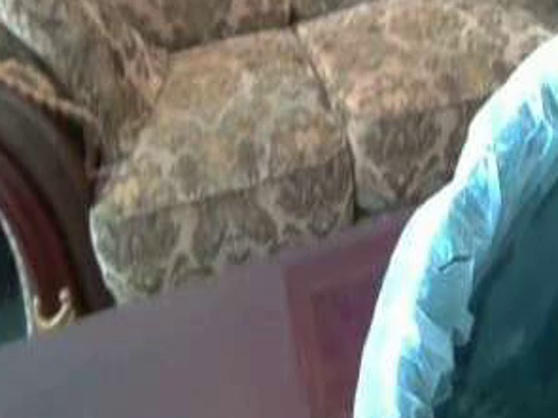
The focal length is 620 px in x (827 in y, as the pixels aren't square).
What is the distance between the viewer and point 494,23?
1.41 m

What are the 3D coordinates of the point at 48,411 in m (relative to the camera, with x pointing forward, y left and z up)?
(0.745, 0.266, -0.178)

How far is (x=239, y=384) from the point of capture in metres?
0.71

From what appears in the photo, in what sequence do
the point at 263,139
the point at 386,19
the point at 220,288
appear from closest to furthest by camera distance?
the point at 220,288, the point at 263,139, the point at 386,19

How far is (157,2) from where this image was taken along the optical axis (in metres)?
1.63

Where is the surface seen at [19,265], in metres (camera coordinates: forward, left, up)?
(1.252, 0.495, -0.084)

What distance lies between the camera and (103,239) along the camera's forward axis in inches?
48.28

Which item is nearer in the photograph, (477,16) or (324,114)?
(324,114)

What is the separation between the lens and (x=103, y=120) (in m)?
1.29

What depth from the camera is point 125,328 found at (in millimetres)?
832

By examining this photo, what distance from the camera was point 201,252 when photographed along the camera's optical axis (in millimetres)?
1237

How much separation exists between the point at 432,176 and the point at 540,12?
18.73 inches

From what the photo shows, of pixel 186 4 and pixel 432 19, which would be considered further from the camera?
pixel 186 4

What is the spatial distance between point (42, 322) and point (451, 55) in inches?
36.96

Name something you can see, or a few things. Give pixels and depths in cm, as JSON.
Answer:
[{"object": "sofa", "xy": [303, 29], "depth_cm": 164.1}]

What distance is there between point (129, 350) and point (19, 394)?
0.13m

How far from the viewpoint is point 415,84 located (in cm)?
126.3

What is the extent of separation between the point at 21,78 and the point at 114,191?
222mm
